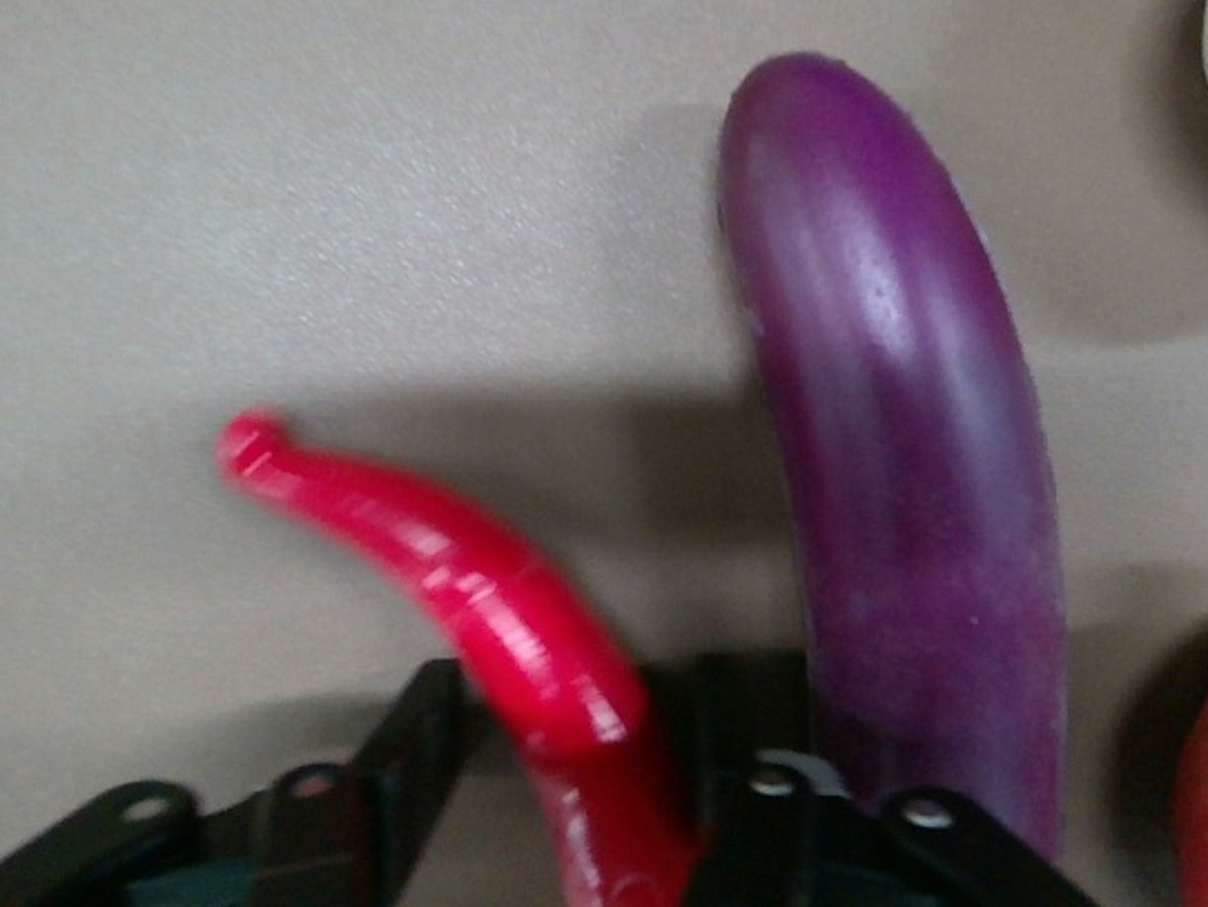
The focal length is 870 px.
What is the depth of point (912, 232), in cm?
12.0
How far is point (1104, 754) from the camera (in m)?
0.164
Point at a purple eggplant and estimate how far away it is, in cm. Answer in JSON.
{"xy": [901, 400], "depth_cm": 12.1}
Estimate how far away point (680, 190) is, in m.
0.154
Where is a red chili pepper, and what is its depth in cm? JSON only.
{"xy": [564, 689], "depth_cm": 13.5}
